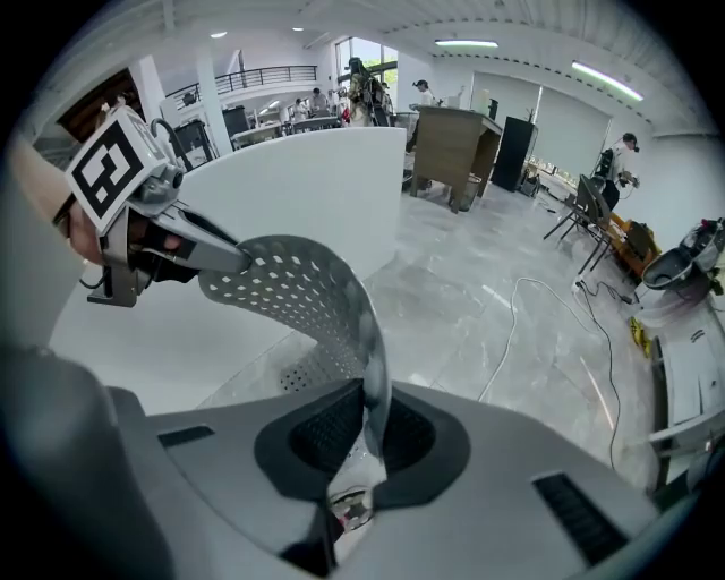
What is the Euclidean distance between the point at (x=440, y=205) and the point at (x=442, y=228) (mm)? Roughly is fine. Write numbers in words.
Answer: four hundred ten millimetres
How far is it from the point at (x=312, y=168) over to the point at (x=436, y=143) (mm)? Roughly is fine. Write numbers in words.
Answer: one thousand two hundred five millimetres
What's the extra depth of the point at (x=308, y=363) beyond the point at (x=310, y=145) (mm)? Roughly is fine. Write numbers in words.
Answer: two hundred fifty-nine millimetres
Looking at this photo, is the point at (x=522, y=292) or the point at (x=312, y=168) farther from where the picture was taken?
Answer: the point at (x=522, y=292)
please estimate depth for the point at (x=442, y=228)
Report lengths in mm. Roughly is fine. Write numbers in words.
Answer: one thousand fifty-four millimetres
Camera distance of the point at (x=436, y=143) (mm)? Roughly is fine. Write numbers in words.
Answer: nine hundred thirty-six millimetres
What's the range from the camera to the point at (x=440, y=205) (mm)? Roughly is fine. Write numbers in words.
Answer: one thousand two hundred eighty-nine millimetres
